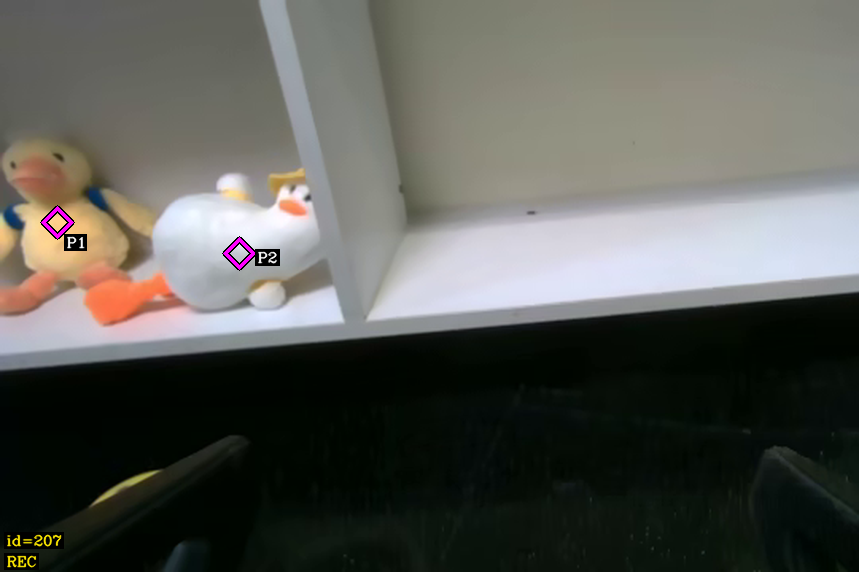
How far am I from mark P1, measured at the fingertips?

About 437 millimetres.

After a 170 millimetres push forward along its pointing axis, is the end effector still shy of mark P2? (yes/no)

Yes.

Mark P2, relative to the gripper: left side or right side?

Left.

